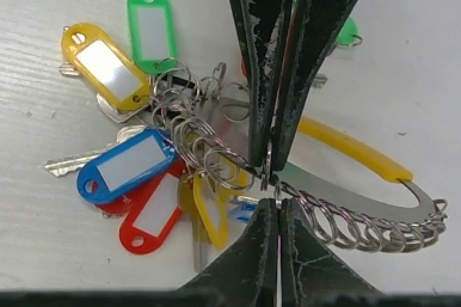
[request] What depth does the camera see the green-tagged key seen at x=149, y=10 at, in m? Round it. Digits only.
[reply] 0.24
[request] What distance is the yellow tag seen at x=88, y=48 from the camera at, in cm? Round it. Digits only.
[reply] 22
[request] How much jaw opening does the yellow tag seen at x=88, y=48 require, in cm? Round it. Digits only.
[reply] 2
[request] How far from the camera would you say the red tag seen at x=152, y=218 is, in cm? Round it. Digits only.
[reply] 23
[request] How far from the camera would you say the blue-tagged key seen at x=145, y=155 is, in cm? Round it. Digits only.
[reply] 22
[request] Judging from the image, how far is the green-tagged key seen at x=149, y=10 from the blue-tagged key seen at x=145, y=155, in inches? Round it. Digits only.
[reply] 3
